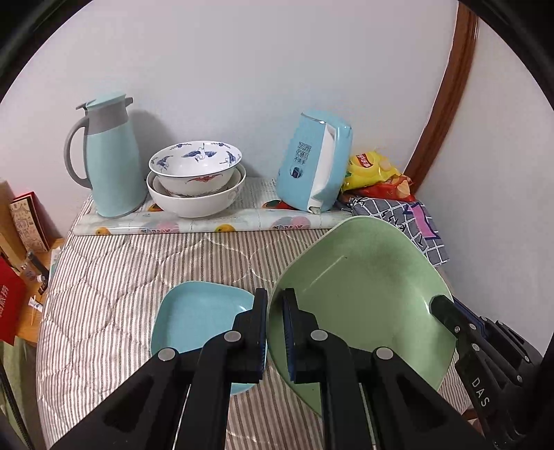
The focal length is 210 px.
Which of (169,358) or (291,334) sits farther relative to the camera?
(291,334)

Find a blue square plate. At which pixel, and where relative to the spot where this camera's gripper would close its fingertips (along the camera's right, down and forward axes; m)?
(197, 318), offset (-0.105, 0.072, 0.135)

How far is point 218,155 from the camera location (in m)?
0.43

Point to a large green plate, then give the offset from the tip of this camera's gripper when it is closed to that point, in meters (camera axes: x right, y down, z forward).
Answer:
(363, 284), offset (0.070, -0.001, 0.023)

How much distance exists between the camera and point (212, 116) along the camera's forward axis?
0.40m

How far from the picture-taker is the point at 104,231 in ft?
1.03

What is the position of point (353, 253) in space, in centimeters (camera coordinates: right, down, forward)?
(6.2, 1.0, 15.7)

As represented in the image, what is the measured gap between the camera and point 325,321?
135 mm

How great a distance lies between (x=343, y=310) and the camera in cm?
14.1

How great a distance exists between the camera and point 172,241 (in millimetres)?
353

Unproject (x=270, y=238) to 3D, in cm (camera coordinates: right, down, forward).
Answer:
(-0.7, -0.4, 40.0)

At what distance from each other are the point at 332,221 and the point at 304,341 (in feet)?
1.24

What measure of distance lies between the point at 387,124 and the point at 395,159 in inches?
5.60

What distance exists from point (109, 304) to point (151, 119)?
15.12 inches

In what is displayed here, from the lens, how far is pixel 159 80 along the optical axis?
0.30m

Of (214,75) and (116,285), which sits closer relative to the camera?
(116,285)

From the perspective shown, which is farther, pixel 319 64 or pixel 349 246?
pixel 319 64

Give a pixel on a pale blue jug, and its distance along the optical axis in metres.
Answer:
[110, 162], 0.283 metres

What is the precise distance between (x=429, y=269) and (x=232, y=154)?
0.40m

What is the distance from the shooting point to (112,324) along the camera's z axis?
9.09 inches

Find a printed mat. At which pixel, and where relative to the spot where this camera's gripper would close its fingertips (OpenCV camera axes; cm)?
(193, 225), offset (-14.2, -6.2, 23.1)
